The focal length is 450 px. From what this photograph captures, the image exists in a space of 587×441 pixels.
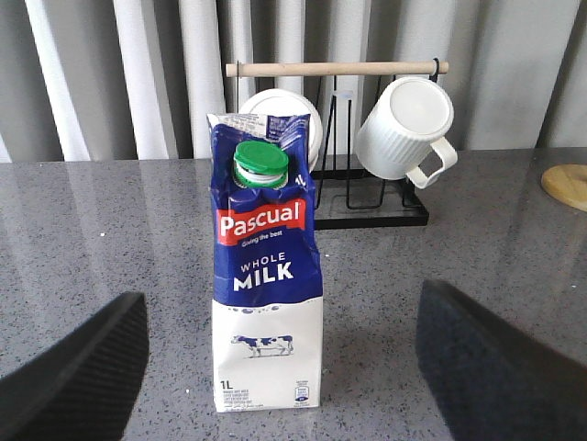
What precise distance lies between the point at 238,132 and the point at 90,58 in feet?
1.467

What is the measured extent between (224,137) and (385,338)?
0.753 feet

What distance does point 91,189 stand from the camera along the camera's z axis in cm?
59.4

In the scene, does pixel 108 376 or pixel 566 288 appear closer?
pixel 108 376

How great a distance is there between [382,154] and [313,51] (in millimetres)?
234

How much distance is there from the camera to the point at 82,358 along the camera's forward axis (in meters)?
0.075

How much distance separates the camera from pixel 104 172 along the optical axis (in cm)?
63.8

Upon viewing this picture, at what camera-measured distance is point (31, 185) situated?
60.4cm

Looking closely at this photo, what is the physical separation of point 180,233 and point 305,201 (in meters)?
0.299

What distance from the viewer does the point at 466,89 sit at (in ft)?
2.297

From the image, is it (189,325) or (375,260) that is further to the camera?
(375,260)

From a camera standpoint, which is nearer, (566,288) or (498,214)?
(566,288)

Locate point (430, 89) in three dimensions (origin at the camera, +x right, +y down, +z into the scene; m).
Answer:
(0.139, -0.113, 0.461)

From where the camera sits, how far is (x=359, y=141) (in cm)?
51.3

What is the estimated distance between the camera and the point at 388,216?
54.3 cm

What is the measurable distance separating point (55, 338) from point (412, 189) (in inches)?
16.61

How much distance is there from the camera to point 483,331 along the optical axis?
0.082 meters

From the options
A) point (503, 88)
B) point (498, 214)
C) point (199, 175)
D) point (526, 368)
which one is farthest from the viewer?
point (503, 88)

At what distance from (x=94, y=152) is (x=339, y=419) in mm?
523

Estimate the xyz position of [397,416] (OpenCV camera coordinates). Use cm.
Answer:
(7.3, 15.3, 32.2)

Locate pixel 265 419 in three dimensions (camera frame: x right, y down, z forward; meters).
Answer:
(-0.020, 0.154, 0.319)

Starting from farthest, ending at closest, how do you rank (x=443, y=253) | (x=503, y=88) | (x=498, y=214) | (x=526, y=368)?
(x=503, y=88) → (x=498, y=214) → (x=443, y=253) → (x=526, y=368)

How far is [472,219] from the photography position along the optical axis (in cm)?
54.7
